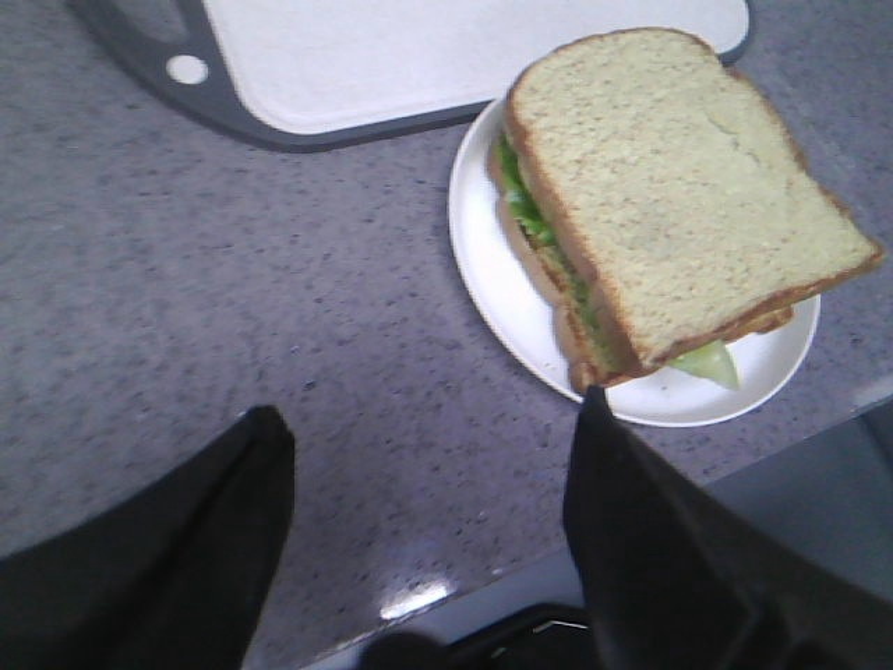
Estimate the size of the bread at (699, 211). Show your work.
Real size ≈ 13.8 cm
Endpoints: (615, 33), (753, 323)
Size in the image = √((753 - 615)² + (323 - 33)²) = 321 px
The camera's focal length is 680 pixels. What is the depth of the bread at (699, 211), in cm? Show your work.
Distance = focal length × real size / size in the image = 680 × 13.8 / 321 = 29.2 cm
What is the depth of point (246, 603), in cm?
9.7
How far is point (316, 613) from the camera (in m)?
0.251
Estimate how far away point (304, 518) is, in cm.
26.2
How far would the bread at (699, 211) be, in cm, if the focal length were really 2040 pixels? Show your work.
Distance = focal length × real size / size in the image = 2040 × 13.8 / 321 = 87.7 cm
